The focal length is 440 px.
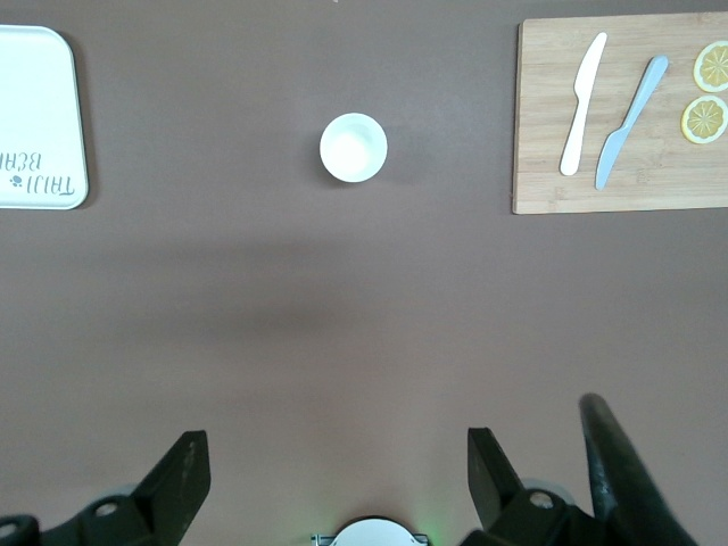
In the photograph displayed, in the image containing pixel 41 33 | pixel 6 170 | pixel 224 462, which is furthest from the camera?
pixel 224 462

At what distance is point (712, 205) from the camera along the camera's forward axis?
594 millimetres

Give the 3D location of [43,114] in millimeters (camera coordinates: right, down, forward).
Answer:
(-415, -206, 560)

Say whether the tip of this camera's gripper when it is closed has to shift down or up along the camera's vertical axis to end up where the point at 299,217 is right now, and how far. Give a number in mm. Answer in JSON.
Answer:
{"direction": "up", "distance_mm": 137}

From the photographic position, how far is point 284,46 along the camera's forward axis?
549 millimetres

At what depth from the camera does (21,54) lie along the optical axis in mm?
543

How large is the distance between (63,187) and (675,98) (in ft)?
2.645

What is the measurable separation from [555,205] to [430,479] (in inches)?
17.83

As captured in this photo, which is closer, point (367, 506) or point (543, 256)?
point (543, 256)

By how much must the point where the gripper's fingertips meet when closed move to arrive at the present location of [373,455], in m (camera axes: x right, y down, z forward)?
(0.022, 0.219, 0.513)

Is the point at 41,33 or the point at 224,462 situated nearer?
the point at 41,33

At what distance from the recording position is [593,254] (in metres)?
0.613

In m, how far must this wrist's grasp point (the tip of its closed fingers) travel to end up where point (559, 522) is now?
0.086

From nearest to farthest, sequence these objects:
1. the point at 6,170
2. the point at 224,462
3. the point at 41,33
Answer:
the point at 41,33, the point at 6,170, the point at 224,462

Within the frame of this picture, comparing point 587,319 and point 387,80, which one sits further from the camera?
point 587,319

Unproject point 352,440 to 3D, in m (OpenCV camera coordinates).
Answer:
(-0.022, 0.253, 0.670)

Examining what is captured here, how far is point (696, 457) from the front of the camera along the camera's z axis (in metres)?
0.688

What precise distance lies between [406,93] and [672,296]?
0.475 metres

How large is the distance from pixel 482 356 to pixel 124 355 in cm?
52.2

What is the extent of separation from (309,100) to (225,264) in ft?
0.809

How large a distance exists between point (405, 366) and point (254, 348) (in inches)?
8.71

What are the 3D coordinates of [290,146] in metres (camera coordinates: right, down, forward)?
(-0.100, -0.169, 0.576)

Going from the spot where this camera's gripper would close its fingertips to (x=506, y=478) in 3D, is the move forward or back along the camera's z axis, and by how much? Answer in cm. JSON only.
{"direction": "back", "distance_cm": 4.9}

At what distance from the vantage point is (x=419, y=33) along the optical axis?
54.9 centimetres

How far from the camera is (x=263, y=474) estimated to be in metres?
0.681

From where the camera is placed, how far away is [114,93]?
0.558 metres

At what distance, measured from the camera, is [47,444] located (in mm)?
664
